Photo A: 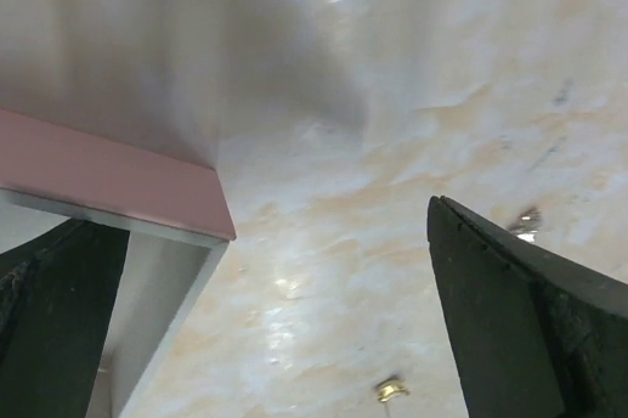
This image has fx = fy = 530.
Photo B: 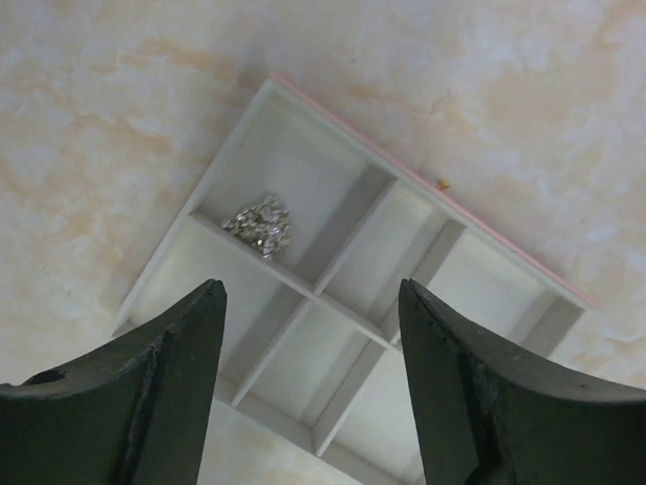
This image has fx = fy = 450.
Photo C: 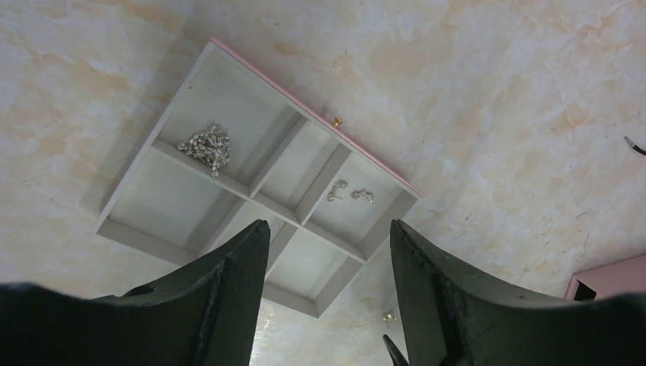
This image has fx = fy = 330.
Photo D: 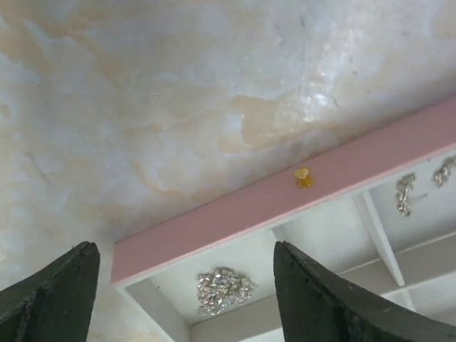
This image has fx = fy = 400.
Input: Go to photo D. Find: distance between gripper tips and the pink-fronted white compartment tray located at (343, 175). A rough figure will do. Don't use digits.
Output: Nine centimetres
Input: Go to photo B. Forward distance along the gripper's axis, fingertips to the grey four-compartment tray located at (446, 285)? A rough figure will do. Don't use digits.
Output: Seven centimetres
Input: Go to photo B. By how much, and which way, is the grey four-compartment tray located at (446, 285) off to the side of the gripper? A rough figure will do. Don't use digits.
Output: Eight centimetres right
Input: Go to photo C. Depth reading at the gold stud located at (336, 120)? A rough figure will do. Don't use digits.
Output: Twenty-seven centimetres
